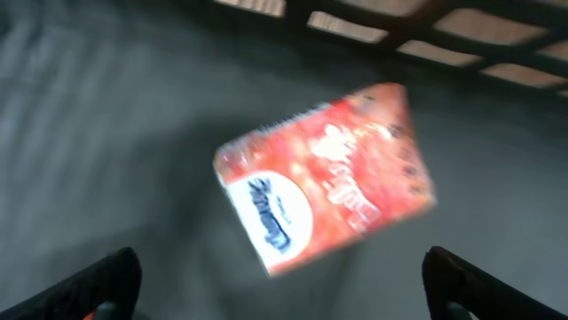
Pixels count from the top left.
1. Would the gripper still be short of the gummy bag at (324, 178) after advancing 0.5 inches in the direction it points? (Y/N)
Y.
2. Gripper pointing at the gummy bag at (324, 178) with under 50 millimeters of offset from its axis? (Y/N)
Y.
